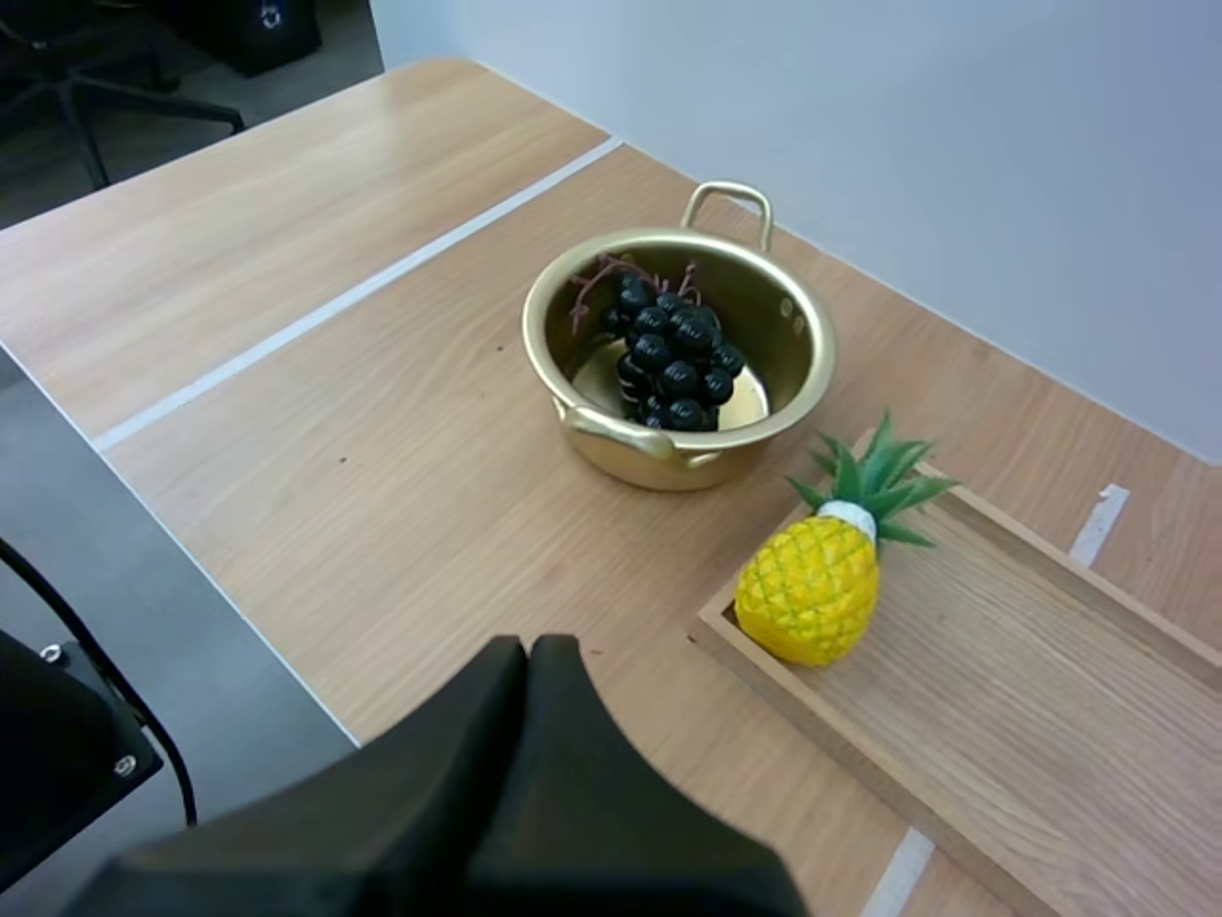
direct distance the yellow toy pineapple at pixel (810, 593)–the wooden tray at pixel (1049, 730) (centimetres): 14.0
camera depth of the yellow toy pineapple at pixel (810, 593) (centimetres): 31.0
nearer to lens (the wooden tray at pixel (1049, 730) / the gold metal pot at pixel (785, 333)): wooden tray
